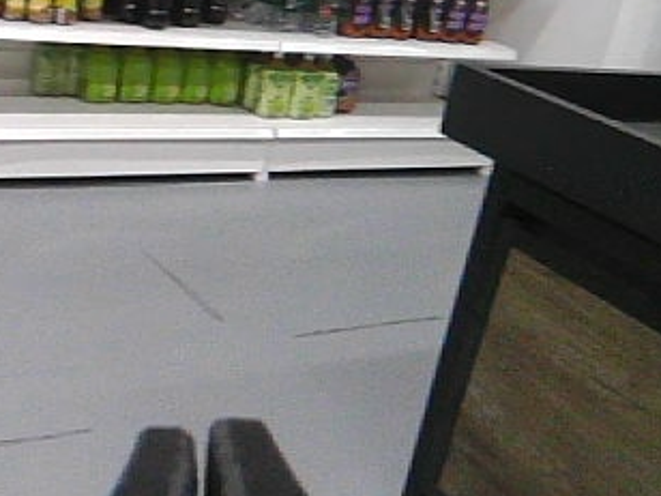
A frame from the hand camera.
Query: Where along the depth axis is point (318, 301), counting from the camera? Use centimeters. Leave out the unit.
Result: 246.9
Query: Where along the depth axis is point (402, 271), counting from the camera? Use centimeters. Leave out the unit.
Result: 274.1
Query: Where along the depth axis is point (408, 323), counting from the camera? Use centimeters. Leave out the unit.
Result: 245.2
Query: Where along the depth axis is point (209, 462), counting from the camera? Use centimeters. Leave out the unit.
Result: 10.7
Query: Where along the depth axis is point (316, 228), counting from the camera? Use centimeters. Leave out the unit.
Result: 291.0
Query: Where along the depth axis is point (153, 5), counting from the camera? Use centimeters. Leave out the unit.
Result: 290.7
